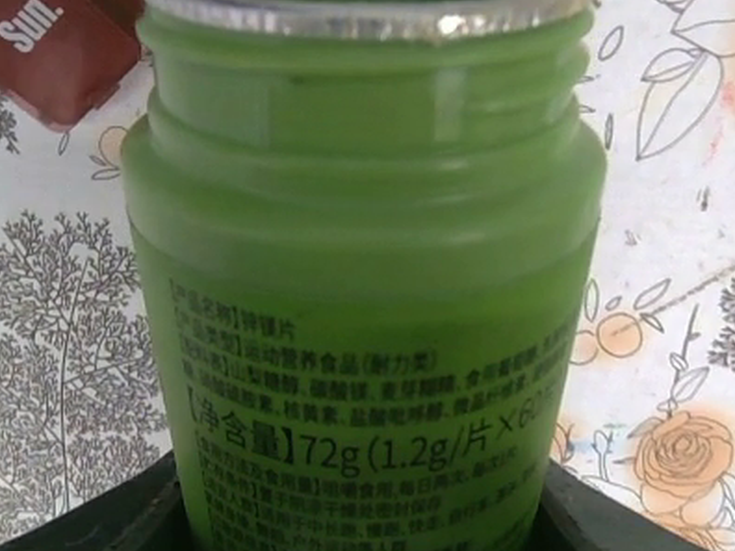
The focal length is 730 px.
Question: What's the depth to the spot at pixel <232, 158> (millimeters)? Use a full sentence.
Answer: From where the picture was taken, the spot at pixel <232, 158> is about 60 mm away.

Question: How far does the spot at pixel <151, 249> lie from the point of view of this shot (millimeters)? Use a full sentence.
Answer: The spot at pixel <151, 249> appears at a camera distance of 69 mm.

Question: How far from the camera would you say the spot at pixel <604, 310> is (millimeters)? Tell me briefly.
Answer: The depth of the spot at pixel <604, 310> is 184 mm.

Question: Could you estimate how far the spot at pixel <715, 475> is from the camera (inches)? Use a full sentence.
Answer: The spot at pixel <715, 475> appears at a camera distance of 7.8 in.

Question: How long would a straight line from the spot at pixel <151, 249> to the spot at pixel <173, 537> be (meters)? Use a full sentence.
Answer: The segment joining the spot at pixel <151, 249> and the spot at pixel <173, 537> has a length of 0.045 m.

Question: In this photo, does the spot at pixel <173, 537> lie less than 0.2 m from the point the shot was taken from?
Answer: yep

